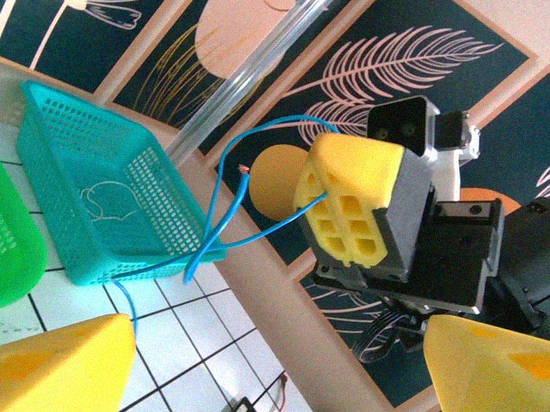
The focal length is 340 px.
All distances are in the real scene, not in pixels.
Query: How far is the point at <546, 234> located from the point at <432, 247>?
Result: 3.7 inches.
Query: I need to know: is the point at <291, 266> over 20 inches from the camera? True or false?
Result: True.
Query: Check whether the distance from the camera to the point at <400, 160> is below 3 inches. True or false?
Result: False.
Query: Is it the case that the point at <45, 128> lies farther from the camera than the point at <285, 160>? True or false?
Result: False.
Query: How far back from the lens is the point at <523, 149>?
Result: 23.6 inches.
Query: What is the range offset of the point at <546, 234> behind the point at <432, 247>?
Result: 1.4 inches.
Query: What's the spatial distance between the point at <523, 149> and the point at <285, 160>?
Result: 18.0 inches.
